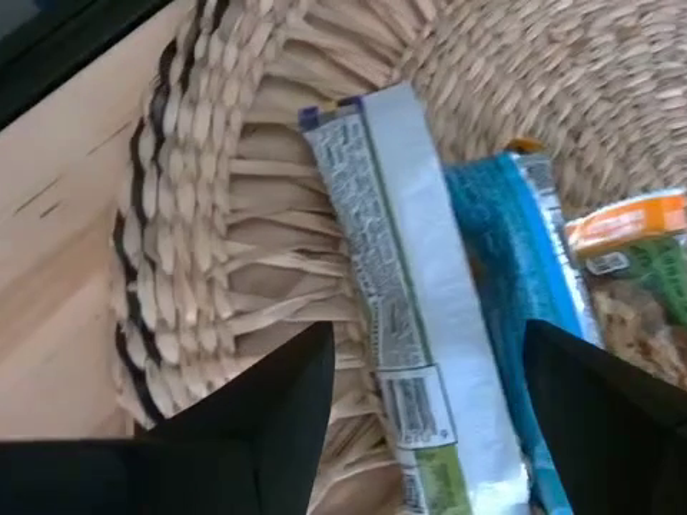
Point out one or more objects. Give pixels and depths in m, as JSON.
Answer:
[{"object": "blue bar", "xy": [514, 272], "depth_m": 0.119}, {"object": "silvery-white bar", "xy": [400, 299], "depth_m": 0.113}]

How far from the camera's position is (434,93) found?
15.6cm

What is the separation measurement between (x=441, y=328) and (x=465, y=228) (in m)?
0.03

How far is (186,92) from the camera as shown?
14.6cm

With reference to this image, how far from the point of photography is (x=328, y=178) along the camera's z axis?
0.13 metres

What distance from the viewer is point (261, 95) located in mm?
150

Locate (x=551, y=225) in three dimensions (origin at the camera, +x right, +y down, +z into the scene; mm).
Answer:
(57, -9, 121)

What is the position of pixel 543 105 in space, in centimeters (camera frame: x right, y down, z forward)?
(7.0, -5.4, 15.7)

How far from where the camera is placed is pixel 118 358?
13.2cm

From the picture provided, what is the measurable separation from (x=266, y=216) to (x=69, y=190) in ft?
0.19

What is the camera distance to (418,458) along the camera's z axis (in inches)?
4.35

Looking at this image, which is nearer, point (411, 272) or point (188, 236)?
point (411, 272)

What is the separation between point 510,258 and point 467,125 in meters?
0.06

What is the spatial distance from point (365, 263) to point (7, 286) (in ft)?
0.33

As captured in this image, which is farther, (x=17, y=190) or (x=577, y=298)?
(x=17, y=190)

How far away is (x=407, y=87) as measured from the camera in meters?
0.13

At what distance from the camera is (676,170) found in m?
0.16

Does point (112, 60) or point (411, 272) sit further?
point (112, 60)
